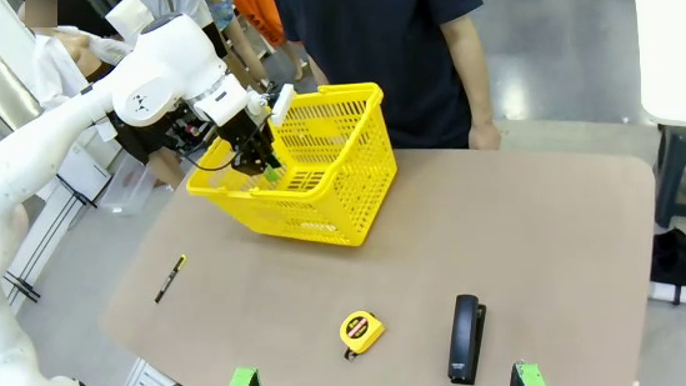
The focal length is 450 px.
How wide is the round yellow tape measure, for grasping purposes?
(1) 6.0 centimetres (2) 4.2 centimetres (3) 8.6 centimetres (4) 3.0 centimetres
=> 1
dist the yellow basket seen at (325, 195) to the round yellow tape measure seen at (361, 329)?
(1) 13.4 centimetres (2) 20.7 centimetres
=> 2
Checking: how far is the black stapler from my camera right now?
(1) 20.3 centimetres (2) 34.5 centimetres (3) 58.6 centimetres
=> 3
